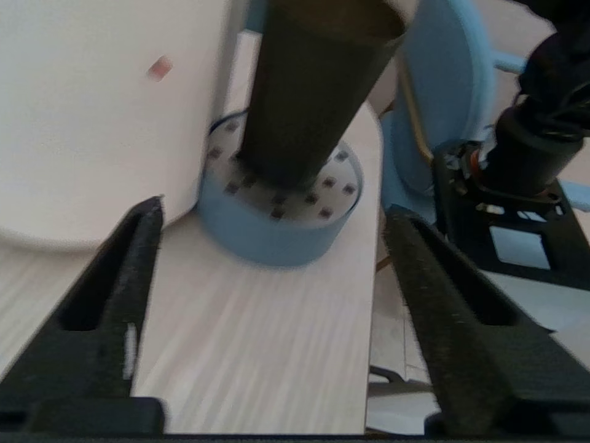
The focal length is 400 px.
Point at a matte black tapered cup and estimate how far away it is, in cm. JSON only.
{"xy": [331, 40], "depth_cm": 18.6}
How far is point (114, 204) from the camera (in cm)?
23.8
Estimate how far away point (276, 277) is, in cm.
29.5
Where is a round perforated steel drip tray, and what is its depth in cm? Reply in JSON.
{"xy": [314, 207], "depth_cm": 27.0}
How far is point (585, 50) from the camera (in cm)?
33.3
